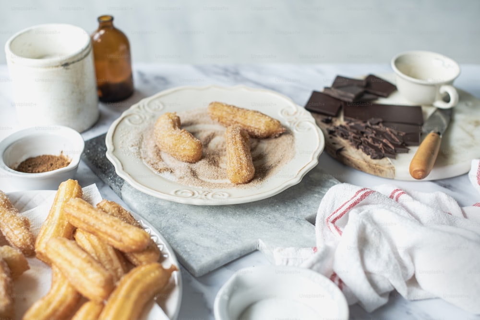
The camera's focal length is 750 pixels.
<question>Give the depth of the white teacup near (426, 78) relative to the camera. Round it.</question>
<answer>43 inches</answer>
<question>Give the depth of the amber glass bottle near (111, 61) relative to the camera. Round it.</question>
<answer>42 inches</answer>
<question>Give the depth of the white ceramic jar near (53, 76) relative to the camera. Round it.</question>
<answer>38 inches</answer>
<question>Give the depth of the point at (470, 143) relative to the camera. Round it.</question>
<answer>39 inches</answer>
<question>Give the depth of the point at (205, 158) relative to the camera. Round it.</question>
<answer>37 inches</answer>
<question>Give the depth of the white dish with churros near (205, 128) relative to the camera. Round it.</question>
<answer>40 inches</answer>
